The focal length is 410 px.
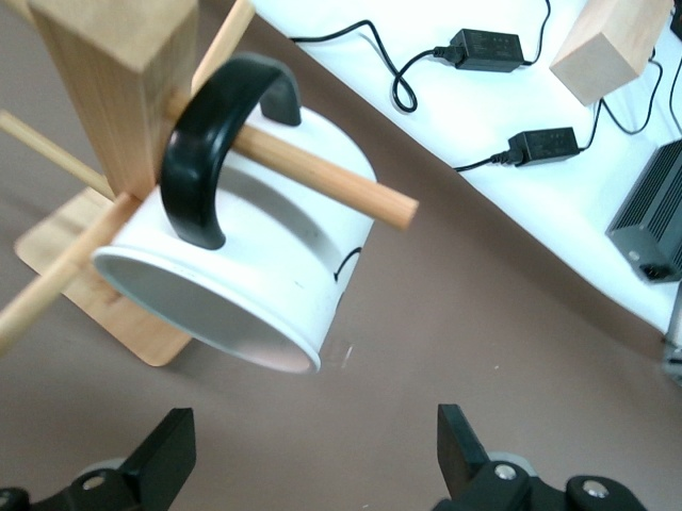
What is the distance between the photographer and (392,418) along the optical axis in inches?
18.00

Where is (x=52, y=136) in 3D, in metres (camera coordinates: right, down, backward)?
(-0.267, -0.113, -0.374)

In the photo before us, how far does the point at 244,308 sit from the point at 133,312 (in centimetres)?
29.4

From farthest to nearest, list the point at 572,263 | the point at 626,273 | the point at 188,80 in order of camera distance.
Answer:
1. the point at 626,273
2. the point at 572,263
3. the point at 188,80

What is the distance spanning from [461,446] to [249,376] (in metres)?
0.320

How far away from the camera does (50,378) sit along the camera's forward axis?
344 mm

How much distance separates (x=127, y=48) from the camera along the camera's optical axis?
0.086 metres

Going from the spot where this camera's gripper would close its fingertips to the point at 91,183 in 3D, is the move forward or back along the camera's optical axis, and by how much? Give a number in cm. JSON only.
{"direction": "forward", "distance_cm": 6.6}

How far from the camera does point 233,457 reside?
389mm

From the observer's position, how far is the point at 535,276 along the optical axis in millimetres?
572

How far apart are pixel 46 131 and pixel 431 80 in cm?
45.4

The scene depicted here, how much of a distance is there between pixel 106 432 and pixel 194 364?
89mm

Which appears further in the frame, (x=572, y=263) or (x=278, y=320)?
(x=572, y=263)

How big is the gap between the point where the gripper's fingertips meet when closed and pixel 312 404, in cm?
27.6

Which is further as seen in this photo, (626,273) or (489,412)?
(626,273)

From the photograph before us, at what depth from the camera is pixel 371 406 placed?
45.0cm

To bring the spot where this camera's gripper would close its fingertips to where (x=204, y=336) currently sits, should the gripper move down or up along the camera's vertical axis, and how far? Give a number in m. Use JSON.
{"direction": "up", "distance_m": 0.026}

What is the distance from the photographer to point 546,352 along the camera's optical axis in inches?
21.96

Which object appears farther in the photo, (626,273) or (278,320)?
(626,273)

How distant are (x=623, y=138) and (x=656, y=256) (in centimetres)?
21.8

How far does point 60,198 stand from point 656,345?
0.825 m

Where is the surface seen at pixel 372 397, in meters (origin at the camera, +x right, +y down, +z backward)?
(0.031, 0.151, -0.452)

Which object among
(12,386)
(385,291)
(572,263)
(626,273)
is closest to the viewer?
(12,386)

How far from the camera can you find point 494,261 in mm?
549

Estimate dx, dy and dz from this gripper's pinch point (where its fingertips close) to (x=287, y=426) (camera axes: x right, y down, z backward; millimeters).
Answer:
(-47, 104, -248)

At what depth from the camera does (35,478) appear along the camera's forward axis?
1.082 ft

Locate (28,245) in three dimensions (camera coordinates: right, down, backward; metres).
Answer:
(-0.270, -0.013, -0.349)
